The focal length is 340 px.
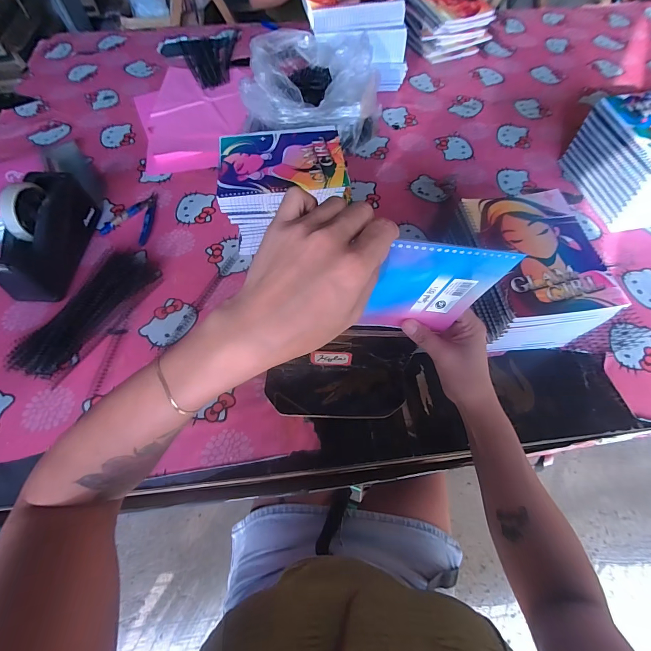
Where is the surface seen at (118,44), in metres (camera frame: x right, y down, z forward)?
(-0.597, -0.809, 0.972)

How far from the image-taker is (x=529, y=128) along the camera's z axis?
77.3 centimetres

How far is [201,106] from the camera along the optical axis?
797 millimetres

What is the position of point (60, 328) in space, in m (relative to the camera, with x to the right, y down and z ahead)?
(-0.395, 0.005, 0.502)

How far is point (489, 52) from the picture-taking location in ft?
3.058

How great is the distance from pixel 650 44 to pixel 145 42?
143.1 centimetres

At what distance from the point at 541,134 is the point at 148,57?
1027mm

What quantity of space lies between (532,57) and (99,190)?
114.7 cm

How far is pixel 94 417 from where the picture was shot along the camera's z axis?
0.247 m

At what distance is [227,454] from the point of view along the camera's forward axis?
0.445 meters

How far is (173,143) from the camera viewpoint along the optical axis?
74.7cm

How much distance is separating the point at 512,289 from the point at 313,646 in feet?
1.321

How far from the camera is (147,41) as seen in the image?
3.162 ft

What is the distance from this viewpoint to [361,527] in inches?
21.46

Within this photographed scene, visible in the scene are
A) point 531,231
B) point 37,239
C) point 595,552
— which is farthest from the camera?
point 595,552

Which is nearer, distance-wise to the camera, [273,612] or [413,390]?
[273,612]

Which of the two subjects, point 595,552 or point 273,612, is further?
point 595,552

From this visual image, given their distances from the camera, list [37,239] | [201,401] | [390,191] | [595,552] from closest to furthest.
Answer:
1. [201,401]
2. [37,239]
3. [390,191]
4. [595,552]

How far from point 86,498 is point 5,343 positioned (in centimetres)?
42.6

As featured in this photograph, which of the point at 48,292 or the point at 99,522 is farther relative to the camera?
the point at 48,292

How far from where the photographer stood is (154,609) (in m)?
1.081

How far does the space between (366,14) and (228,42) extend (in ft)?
1.460

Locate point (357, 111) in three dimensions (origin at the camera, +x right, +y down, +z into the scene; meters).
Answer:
(0.064, -0.422, 0.665)
